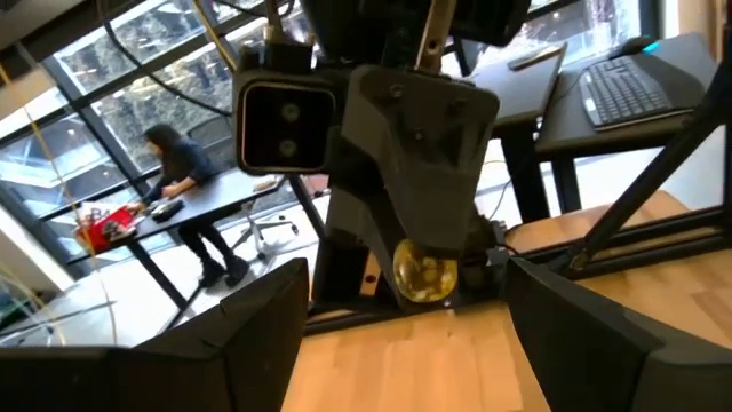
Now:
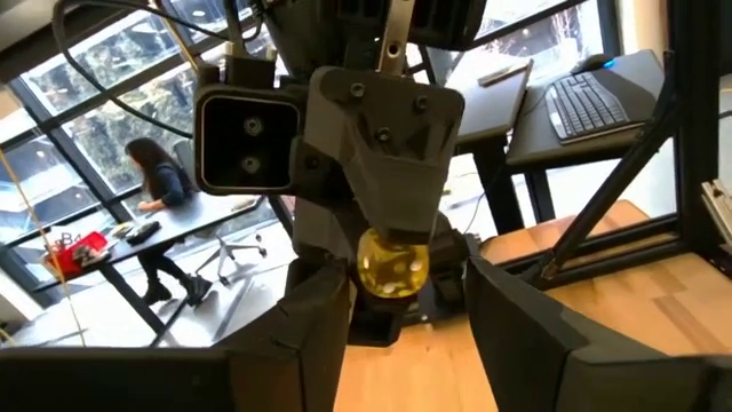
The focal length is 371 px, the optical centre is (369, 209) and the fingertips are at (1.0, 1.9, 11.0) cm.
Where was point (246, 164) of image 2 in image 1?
[283, 147]
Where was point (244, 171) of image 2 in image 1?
[281, 153]
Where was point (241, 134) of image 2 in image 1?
[279, 119]
